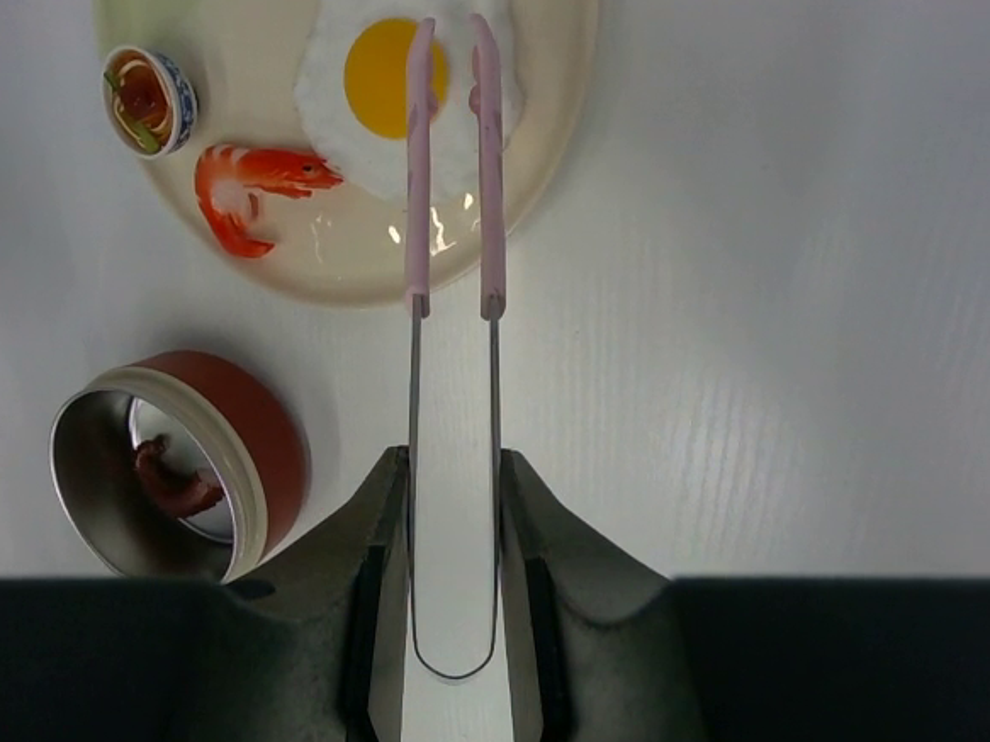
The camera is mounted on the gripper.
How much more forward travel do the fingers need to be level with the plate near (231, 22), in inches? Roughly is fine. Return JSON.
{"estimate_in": 8}
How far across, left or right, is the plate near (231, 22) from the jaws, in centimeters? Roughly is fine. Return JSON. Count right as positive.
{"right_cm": -9}
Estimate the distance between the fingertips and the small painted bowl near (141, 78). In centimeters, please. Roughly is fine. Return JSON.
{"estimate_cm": 22}
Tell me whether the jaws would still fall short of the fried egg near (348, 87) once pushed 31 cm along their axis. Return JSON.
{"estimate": false}
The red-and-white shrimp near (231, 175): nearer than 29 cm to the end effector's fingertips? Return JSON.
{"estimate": true}
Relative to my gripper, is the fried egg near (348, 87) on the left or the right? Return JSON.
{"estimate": "left"}
